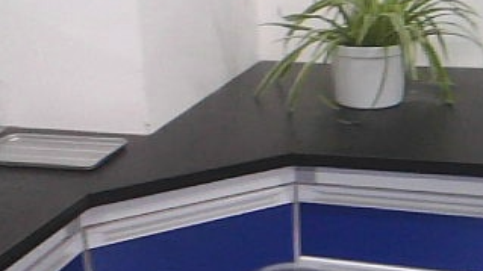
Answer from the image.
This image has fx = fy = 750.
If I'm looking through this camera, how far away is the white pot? 1.49 m
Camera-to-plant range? 1.50 m
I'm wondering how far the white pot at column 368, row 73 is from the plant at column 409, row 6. 0.16 m
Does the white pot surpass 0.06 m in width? yes
